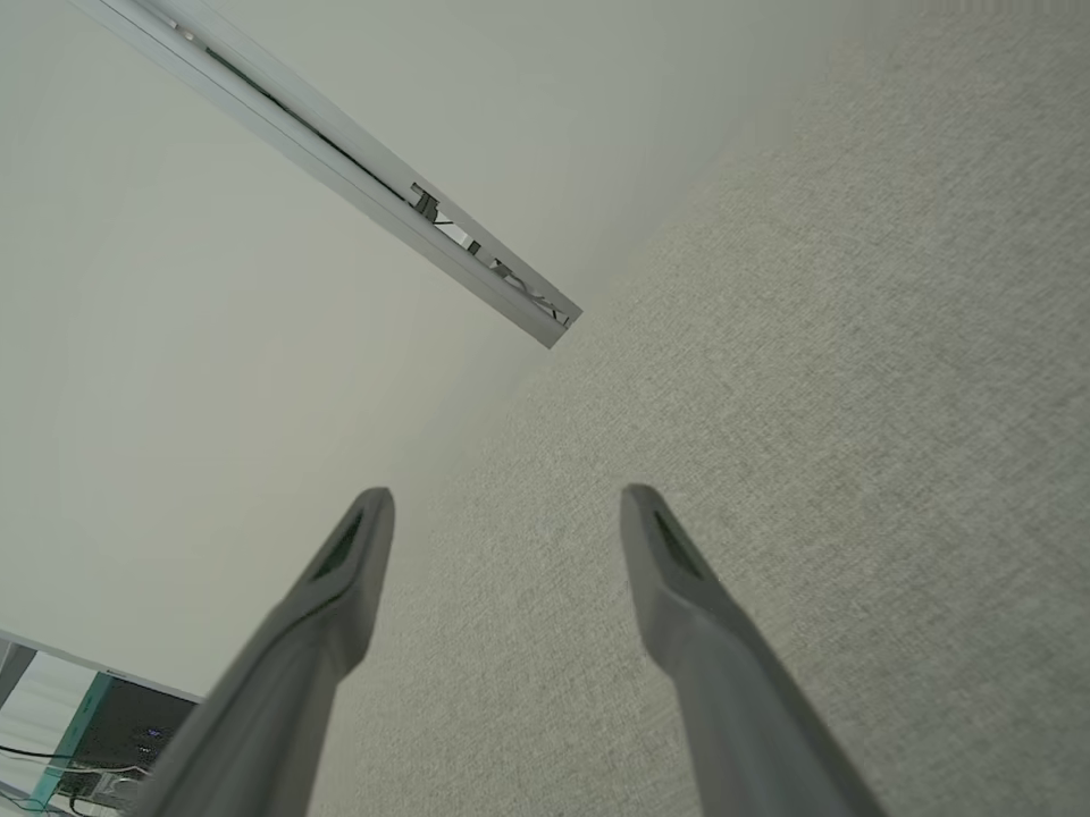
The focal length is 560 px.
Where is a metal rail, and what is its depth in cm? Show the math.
Position in the image: (363, 182)
Opposite edges: (313, 175), (353, 120)
Span in the image = √((353 - 313)² + (175 - 120)²) = 68 px
Real span ≈ 7.3 cm
Depth = focal length · real span / span in the image = 560 · 7.3 / 68 = 60.1 cm
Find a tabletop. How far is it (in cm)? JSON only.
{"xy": [911, 398], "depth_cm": 16.6}
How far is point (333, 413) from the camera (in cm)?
77.2
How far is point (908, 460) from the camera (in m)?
0.157
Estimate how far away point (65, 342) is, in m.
0.690
